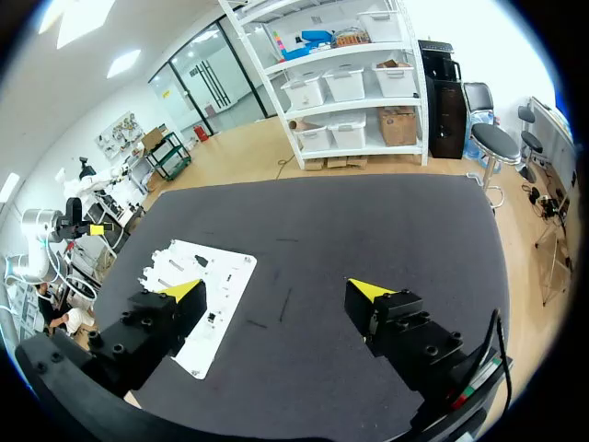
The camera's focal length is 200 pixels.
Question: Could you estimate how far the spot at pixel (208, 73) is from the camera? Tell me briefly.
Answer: 2.48 meters, roughly.

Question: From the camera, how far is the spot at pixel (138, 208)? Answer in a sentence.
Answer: I'd estimate 2.44 meters.

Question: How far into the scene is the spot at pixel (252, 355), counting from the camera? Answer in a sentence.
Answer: The depth is 0.23 meters.

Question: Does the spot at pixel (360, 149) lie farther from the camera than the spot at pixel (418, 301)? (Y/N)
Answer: Y.

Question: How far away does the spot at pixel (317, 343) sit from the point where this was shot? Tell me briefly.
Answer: Roughly 0.22 meters from the viewpoint.

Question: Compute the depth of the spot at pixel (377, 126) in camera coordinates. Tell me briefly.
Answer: Somewhere near 1.44 meters.

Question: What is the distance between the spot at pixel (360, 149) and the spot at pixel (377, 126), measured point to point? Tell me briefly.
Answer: Best guess: 0.38 meters.

